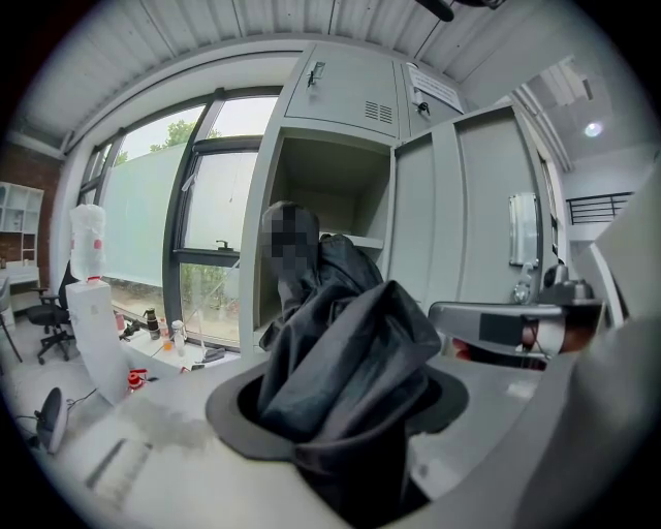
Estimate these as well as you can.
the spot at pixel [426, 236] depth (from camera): 22.8 cm.
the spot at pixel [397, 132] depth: 27.3 cm.
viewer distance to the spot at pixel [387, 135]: 27.3 cm.
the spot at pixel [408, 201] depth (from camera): 26.1 cm.
